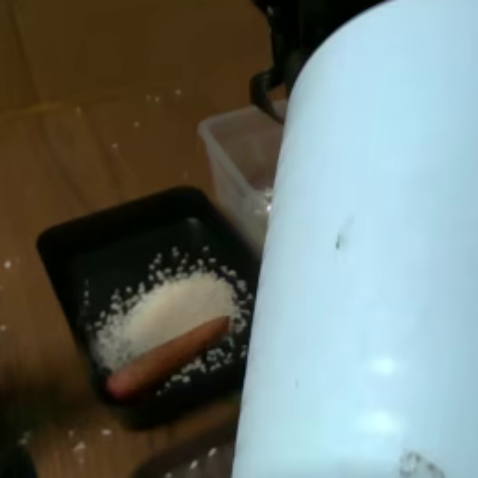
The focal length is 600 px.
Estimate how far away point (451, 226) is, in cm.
8.4
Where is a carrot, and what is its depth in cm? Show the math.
Location: (174, 353)
Opposite edges: (110, 390), (228, 322)
Apparent span = sqrt((228 - 110)^2 + (390 - 322)^2) = 136 px
Actual span ≈ 12.4 cm
Distance from the camera = focal length * actual span / apparent span = 600 * 12.4 / 136 = 54.7 cm
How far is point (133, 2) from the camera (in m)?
0.88
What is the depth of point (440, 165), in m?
0.09
